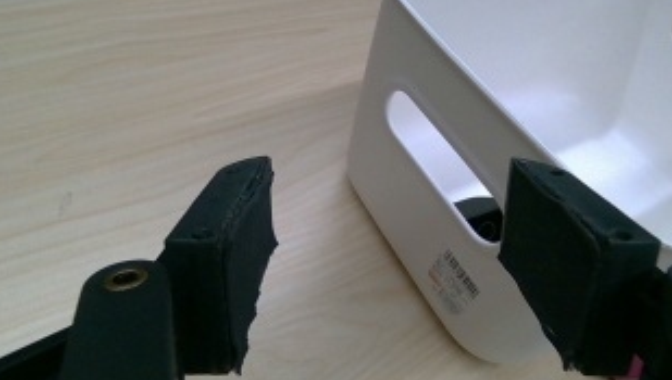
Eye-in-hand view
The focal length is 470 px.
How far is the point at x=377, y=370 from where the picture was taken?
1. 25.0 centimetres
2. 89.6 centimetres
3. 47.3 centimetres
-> 1.
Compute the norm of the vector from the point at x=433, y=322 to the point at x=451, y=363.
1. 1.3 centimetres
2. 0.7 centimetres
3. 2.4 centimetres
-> 3.
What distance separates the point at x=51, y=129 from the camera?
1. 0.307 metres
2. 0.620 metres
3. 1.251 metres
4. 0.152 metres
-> 1.
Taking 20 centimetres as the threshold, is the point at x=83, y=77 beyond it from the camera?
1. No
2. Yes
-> 2.
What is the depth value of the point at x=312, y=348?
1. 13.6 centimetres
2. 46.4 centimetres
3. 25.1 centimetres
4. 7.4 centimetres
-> 3.
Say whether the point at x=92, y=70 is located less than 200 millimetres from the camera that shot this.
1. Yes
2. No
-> 2.
